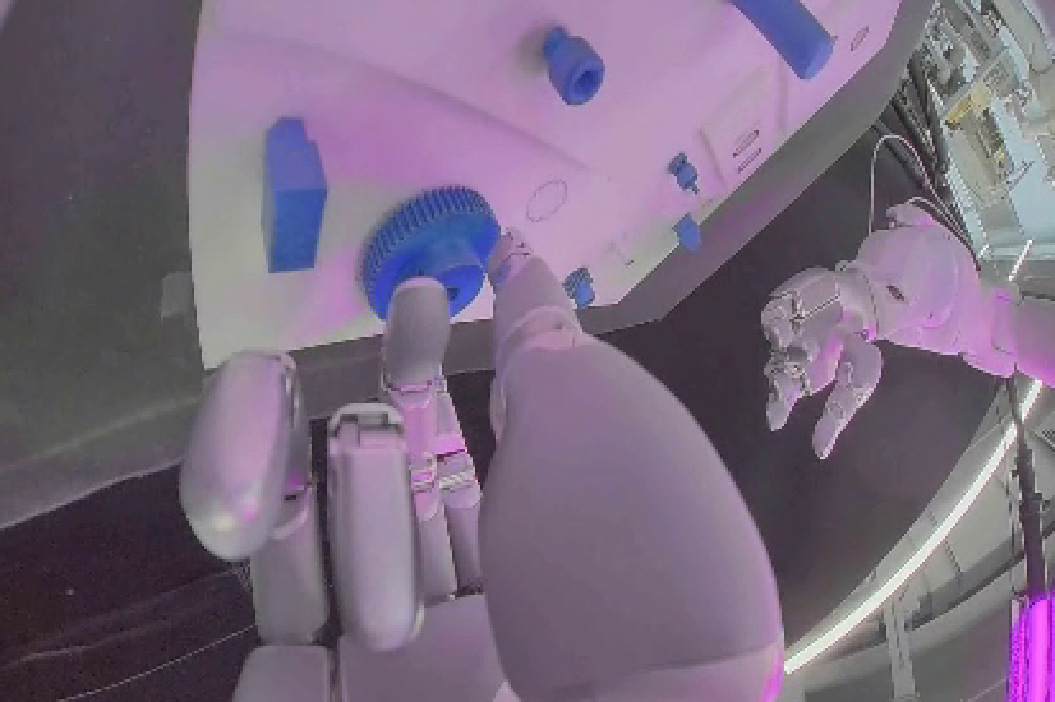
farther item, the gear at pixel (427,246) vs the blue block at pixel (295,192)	gear
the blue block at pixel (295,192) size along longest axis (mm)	30
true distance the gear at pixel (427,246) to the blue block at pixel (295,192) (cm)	6.3
